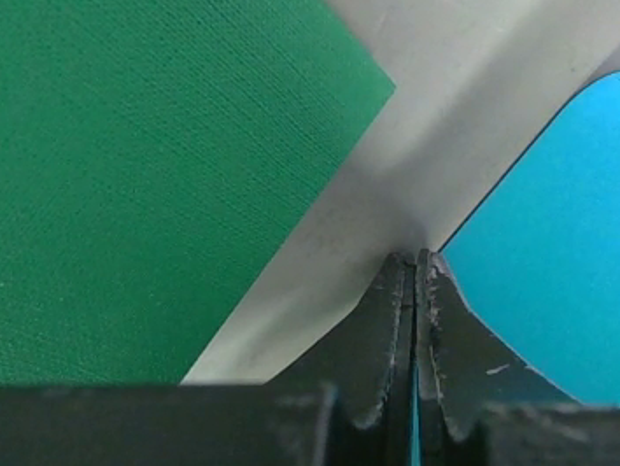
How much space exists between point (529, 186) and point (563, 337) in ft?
0.11

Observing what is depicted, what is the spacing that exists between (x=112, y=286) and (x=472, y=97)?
7.4cm

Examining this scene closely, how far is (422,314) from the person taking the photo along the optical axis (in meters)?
0.10

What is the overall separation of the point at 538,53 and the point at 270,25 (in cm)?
6.3

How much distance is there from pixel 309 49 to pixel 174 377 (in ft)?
0.18

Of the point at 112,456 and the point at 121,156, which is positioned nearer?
the point at 112,456

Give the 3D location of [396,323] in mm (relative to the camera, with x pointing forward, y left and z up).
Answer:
(102, -13, -13)

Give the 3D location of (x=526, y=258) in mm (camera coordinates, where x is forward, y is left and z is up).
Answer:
(140, -45, -5)

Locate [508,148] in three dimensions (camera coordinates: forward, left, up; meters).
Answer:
(0.145, -0.043, 0.018)

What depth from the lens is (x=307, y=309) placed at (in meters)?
0.14

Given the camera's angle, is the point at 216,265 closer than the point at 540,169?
Yes

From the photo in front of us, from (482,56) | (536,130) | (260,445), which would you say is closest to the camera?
(260,445)

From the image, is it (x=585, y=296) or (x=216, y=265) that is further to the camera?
(x=585, y=296)

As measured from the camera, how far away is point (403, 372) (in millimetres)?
85

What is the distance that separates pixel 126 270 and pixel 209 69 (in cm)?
3.0

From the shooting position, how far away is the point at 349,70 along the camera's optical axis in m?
0.11

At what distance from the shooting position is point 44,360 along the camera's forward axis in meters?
0.10

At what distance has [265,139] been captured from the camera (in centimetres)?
10.3

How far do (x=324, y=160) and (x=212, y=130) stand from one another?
2.1 cm

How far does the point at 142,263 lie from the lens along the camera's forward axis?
0.328 feet

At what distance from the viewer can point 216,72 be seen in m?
0.09

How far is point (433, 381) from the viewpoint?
8.0 centimetres

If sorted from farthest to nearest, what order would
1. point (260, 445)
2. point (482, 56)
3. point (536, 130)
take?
1. point (536, 130)
2. point (482, 56)
3. point (260, 445)
